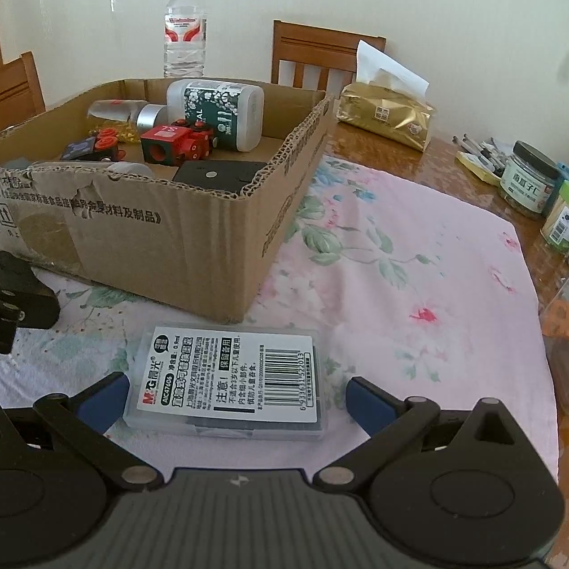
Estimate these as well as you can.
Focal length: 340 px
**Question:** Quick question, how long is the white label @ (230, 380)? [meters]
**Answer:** approximately 0.080 meters

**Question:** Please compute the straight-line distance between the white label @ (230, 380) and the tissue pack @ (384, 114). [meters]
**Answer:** approximately 0.412 meters

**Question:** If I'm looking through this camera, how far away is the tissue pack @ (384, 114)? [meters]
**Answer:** approximately 0.367 meters

